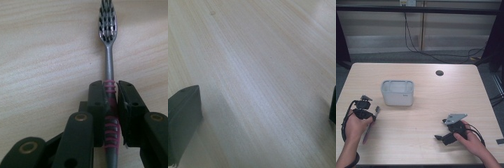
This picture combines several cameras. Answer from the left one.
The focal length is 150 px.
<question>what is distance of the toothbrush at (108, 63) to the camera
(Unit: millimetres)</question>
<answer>101</answer>
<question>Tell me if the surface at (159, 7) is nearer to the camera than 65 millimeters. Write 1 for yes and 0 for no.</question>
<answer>0</answer>
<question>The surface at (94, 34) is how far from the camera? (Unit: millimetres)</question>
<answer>119</answer>
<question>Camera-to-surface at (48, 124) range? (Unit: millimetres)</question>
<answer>114</answer>
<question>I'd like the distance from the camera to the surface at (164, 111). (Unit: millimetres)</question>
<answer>120</answer>
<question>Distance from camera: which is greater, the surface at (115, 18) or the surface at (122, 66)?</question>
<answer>surface at (122, 66)</answer>
